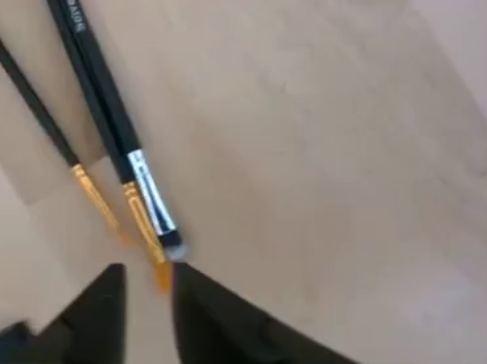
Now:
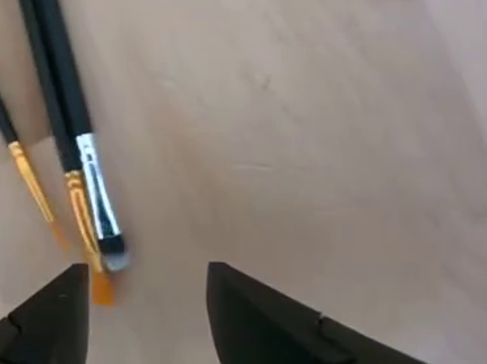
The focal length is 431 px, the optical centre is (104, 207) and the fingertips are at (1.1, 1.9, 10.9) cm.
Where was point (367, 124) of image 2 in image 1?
[372, 110]
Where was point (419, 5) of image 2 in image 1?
[402, 5]
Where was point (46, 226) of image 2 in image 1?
[112, 230]
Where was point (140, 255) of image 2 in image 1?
[196, 243]
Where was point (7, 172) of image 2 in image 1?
[73, 189]
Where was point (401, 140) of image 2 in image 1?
[402, 120]
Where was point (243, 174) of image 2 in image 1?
[272, 165]
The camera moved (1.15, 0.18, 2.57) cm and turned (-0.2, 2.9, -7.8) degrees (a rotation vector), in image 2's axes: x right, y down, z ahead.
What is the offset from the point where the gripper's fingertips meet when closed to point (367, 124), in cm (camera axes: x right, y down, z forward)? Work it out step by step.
Same point in image 1: (372, 110)
Lens distortion: small
With the camera's turn undone = (372, 110) rotated by (0.2, -2.9, 7.8) degrees = (353, 146)
Shift in y = 146 - 124 = 22 px
Pixels from centre = 146 - 207 = -61 px
Depth = (focal length × move down - pixels from centre × move ahead) / shift = (431 × 0.18 - (-61) × 2.57) / 22 = (77.58 - (-156.77)) / 22 = 234.35 / 22 = 10.7 cm
Right of the camera = (x - centre x) × depth / focal length = (367 - 104) × 10.7 / 431 = 6.5 cm
Down from the camera = (y - centre y) × depth / focal length = (124 - 207) × 10.7 / 431 = -2.1 cm
Offset = (right, down, depth) - fingertips = (6.5, -2.1, 10.7) - (1.1, 1.9, 10.9) = (5.4, -4.0, -0.2) cm
Would the fingertips close on that exact spot? no
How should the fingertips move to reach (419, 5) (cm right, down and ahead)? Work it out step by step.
Same point in image 1: (402, 5)
Lens distortion: small
With the camera's turn undone = (402, 5) rotated by (0.2, -2.9, 7.8) degrees = (395, 50)
Shift in y = 50 - 5 = 45 px
Pixels from centre = 50 - 207 = -157 px
Depth = (focal length × move down - pixels from centre × move ahead) / shift = (431 × 0.18 - (-157) × 2.57) / 45 = (77.58 - (-403.49)) / 45 = 481.07 / 45 = 10.7 cm
Right of the camera = (x - centre x) × depth / focal length = (419 - 104) × 10.7 / 431 = 7.8 cm
Down from the camera = (y - centre y) × depth / focal length = (5 - 207) × 10.7 / 431 = -5.0 cm
Offset = (right, down, depth) - fingertips = (7.8, -5.0, 10.7) - (1.1, 1.9, 10.9) = (6.7, -6.9, -0.2) cm
Would the fingertips close on that exact spot? no
